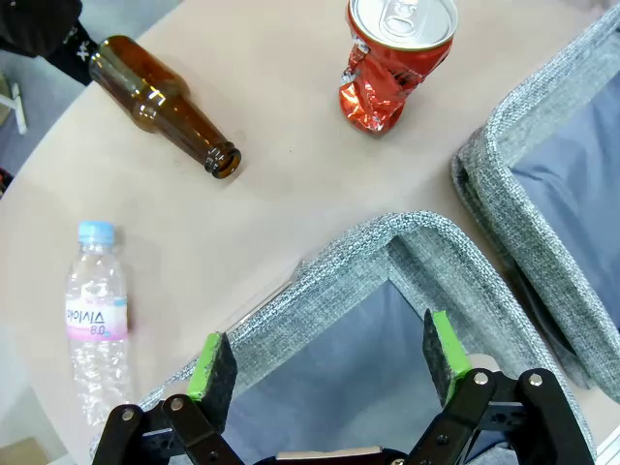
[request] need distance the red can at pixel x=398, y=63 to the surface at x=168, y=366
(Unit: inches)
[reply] approximately 10.7in
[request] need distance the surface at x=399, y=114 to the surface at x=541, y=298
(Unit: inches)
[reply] approximately 6.3in
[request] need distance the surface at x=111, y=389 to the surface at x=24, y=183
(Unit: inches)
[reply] approximately 10.8in
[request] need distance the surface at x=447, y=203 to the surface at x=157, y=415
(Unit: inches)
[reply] approximately 8.7in
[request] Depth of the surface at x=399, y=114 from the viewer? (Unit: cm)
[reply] approximately 24.1cm
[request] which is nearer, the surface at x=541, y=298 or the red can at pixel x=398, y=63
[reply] the red can at pixel x=398, y=63
